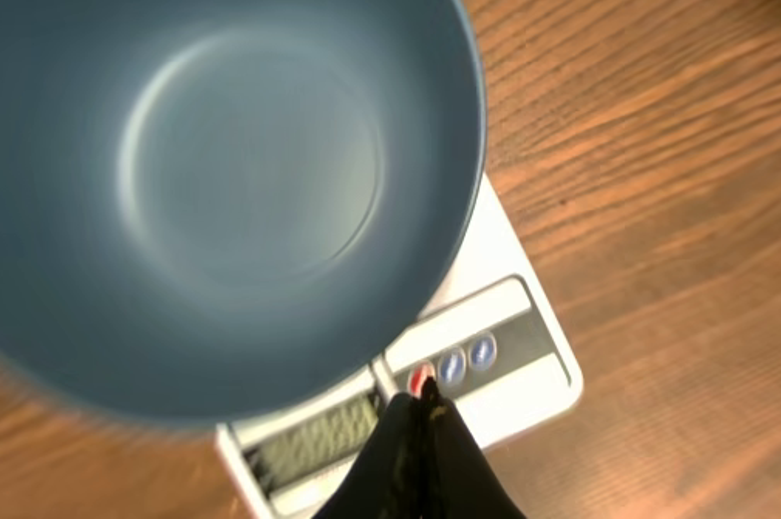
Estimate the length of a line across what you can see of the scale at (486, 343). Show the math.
Real size ~ 15.4 cm
Edges: (217, 447), (541, 286)
Size in pixels = sqrt((541 - 217)**2 + (447 - 286)**2) = 362 px
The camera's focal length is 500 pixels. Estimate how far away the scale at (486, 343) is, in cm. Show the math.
Distance from the camera = focal length * real size / size in pixels = 500 * 15.4 / 362 = 21.3 cm
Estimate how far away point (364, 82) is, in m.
0.20
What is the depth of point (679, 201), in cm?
23.0
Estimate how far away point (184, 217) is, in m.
0.20
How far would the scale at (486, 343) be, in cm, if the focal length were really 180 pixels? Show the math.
Distance from the camera = focal length * real size / size in pixels = 180 * 15.4 / 362 = 7.7 cm
